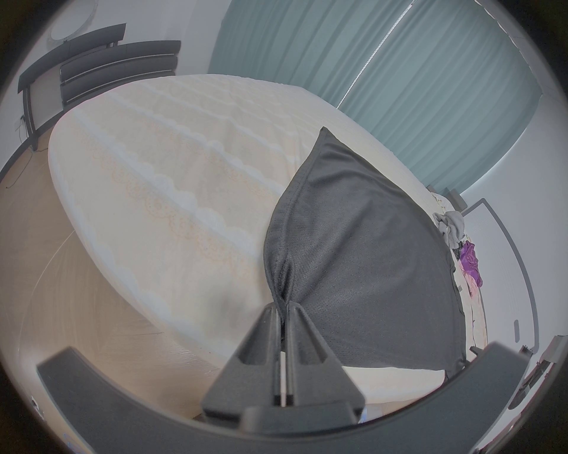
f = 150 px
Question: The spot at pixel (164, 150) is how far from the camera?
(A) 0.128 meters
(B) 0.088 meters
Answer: (A) 0.128 meters

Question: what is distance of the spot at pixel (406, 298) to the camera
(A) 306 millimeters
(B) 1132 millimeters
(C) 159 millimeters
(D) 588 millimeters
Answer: (C) 159 millimeters

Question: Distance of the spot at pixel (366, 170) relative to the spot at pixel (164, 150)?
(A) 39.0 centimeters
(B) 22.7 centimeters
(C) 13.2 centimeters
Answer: (A) 39.0 centimeters

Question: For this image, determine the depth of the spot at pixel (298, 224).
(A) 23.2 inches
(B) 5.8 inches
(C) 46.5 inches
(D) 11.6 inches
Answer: (B) 5.8 inches

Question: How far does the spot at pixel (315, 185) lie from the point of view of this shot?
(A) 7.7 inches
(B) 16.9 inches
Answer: (A) 7.7 inches

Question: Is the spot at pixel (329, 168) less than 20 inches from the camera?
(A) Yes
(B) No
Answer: (A) Yes

